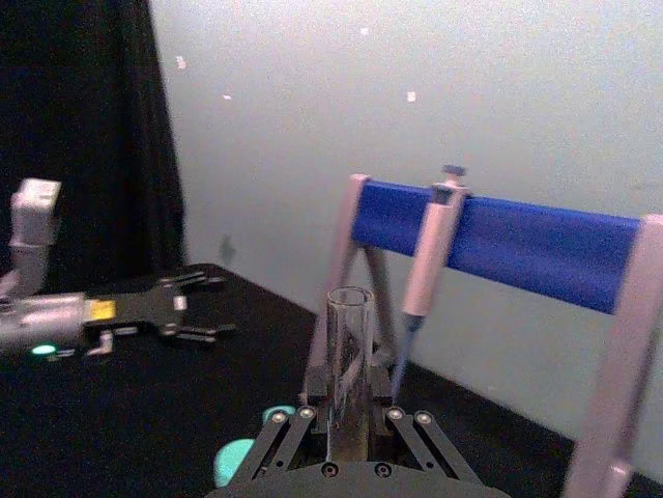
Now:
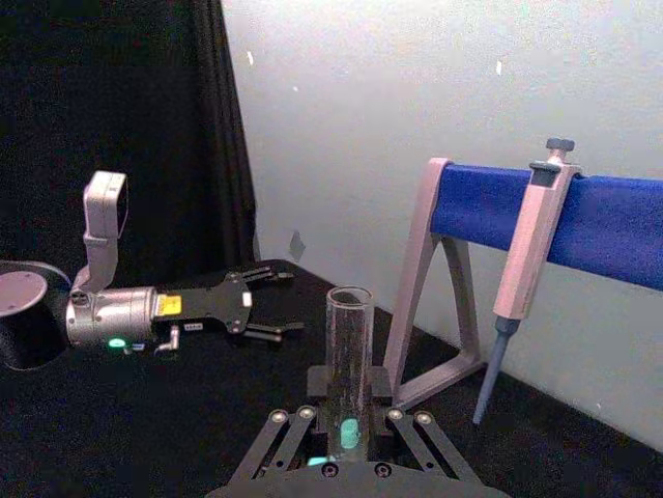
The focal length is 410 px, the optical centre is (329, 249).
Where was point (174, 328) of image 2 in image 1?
[105, 332]
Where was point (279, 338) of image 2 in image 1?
[212, 339]
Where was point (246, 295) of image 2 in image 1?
[179, 299]
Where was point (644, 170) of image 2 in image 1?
[521, 192]
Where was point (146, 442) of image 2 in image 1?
[77, 447]
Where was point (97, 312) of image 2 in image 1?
[24, 319]
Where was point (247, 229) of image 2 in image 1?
[175, 233]
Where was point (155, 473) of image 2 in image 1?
[89, 476]
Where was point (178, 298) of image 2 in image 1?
[112, 303]
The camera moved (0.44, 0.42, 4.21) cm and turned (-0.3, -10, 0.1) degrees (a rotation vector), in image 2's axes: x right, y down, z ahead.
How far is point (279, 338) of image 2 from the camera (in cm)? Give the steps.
Match in image 1: (212, 339)
Lens distortion: small
With the camera's turn undone = (212, 339) rotated by (0.3, 10, -0.1) degrees = (287, 334)
Disparity in x = 287 - 279 = 8 px, too small to triangulate
Depth ≈ 40.1 cm
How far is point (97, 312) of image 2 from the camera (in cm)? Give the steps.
Match in image 1: (24, 319)
Lens distortion: small
With the camera's turn undone = (24, 319) rotated by (0.3, 10, -0.1) degrees = (124, 310)
Disparity in x = 124 - 97 = 27 px
Pixels from centre = 124 - 329 = -205 px
Depth = (focal length · move right - pixels from centre · move ahead) / disparity = (410 · 0.44 - (-205) · 4.21) / 27 = (180.4 - (-863.05)) / 27 = 1043.45 / 27 = 38.6 cm
